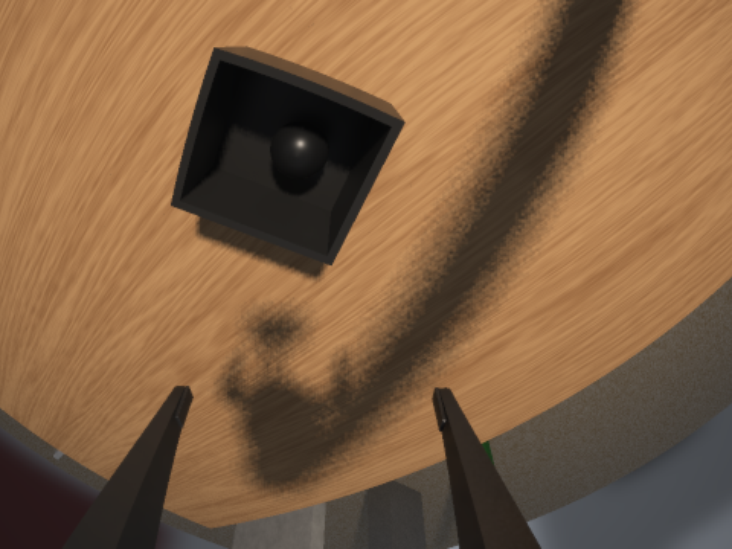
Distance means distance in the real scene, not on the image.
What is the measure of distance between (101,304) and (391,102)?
0.35 meters

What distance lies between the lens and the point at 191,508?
665 millimetres

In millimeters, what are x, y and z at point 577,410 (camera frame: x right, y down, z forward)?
(1405, 884, 2132)

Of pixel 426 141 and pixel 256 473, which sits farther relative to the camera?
pixel 256 473

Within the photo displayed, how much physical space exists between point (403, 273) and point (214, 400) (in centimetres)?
28.7

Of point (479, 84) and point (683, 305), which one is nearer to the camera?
point (479, 84)

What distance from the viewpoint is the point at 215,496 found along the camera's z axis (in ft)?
2.00

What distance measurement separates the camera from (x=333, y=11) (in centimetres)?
21.0

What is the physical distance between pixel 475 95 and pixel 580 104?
0.300 ft

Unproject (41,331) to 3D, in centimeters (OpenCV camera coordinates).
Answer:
(-41.8, 7.6, 36.1)

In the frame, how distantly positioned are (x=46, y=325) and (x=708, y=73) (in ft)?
2.57

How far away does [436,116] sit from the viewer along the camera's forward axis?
0.26 m

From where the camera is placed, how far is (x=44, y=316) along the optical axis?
0.35m

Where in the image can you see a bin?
[244,170]

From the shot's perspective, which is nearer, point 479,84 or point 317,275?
point 479,84

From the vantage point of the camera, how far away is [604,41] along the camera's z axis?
0.22 metres

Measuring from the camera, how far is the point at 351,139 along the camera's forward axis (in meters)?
0.26

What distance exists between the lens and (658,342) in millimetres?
1826
